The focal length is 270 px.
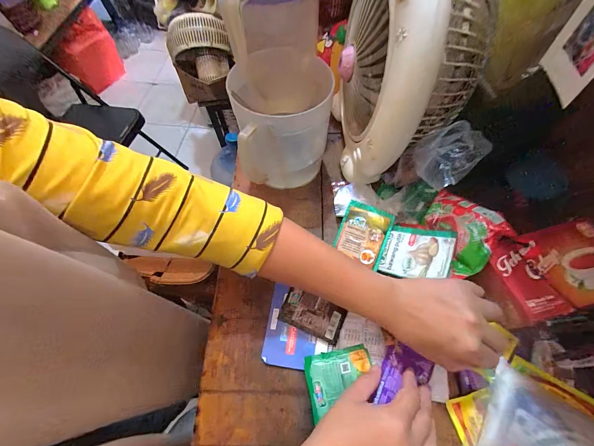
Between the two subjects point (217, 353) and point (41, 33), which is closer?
point (217, 353)

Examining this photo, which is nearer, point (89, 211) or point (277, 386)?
point (89, 211)

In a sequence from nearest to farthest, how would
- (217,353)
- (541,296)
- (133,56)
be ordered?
1. (541,296)
2. (217,353)
3. (133,56)

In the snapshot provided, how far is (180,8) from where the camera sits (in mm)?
880

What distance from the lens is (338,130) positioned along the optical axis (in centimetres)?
47.0

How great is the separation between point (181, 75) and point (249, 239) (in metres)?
1.01

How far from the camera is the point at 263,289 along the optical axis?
348 mm

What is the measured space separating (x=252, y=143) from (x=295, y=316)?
218 mm

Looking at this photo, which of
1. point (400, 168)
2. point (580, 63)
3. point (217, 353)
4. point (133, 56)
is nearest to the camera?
point (580, 63)

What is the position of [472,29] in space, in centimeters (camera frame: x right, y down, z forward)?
(16.9, -18.6, 25.5)

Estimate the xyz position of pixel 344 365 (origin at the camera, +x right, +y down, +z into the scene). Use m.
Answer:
(0.053, 0.160, 0.301)

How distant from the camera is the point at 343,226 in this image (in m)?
0.36

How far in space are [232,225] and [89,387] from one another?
179 millimetres

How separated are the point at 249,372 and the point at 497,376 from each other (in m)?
0.27

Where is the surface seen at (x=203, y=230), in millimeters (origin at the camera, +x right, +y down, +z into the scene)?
(-85, 7, 247)

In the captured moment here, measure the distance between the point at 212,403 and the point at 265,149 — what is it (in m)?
0.30

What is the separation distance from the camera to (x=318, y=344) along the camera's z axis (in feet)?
1.03

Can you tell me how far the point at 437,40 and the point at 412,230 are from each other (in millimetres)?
197

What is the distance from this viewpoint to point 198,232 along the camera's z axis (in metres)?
0.25

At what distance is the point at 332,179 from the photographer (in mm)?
436

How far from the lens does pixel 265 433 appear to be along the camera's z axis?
0.919ft

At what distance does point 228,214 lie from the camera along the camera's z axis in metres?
0.25

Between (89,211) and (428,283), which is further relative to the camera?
(428,283)
